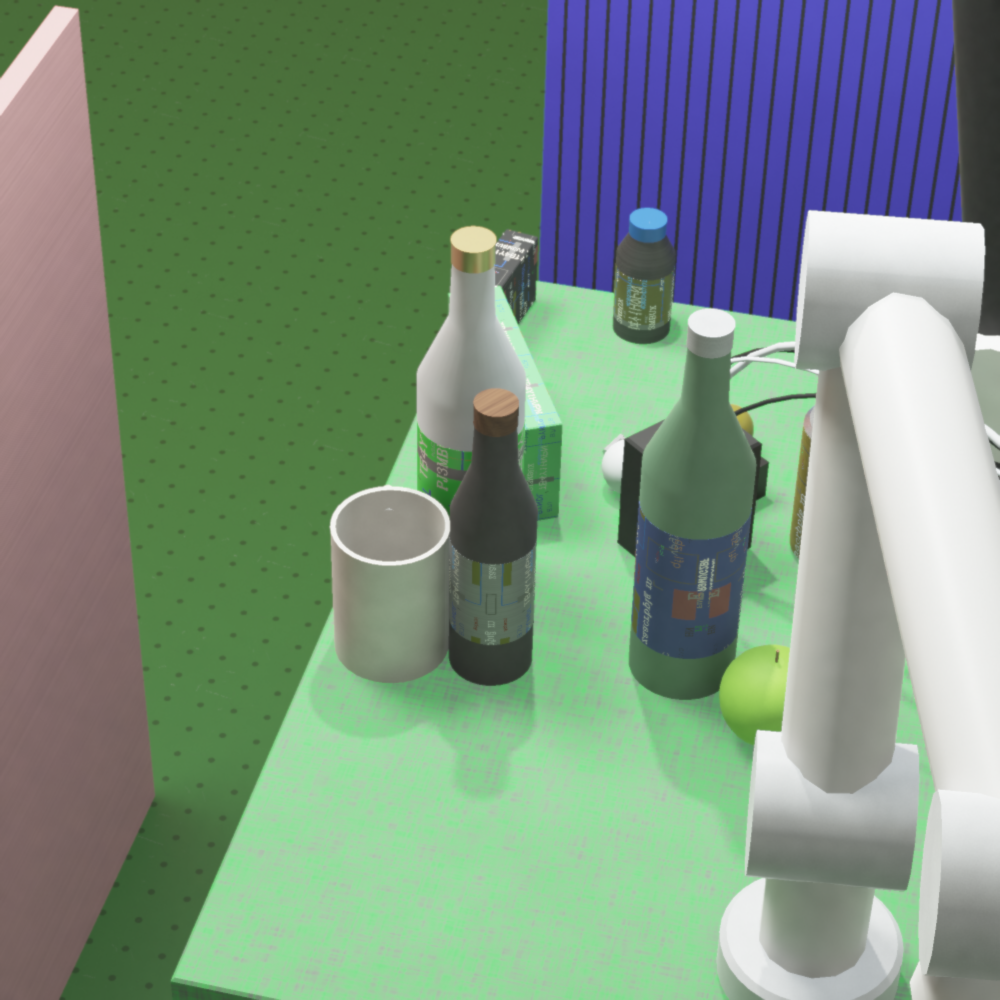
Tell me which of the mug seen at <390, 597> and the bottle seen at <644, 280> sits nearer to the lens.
the mug
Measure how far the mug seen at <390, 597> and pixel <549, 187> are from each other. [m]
0.83m
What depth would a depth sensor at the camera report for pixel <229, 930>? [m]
1.66m
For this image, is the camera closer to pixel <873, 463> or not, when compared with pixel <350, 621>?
yep
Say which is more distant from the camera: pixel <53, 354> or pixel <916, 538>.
pixel <53, 354>
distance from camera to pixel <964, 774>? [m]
1.23m
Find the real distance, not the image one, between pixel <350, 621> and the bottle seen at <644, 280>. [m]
0.45m
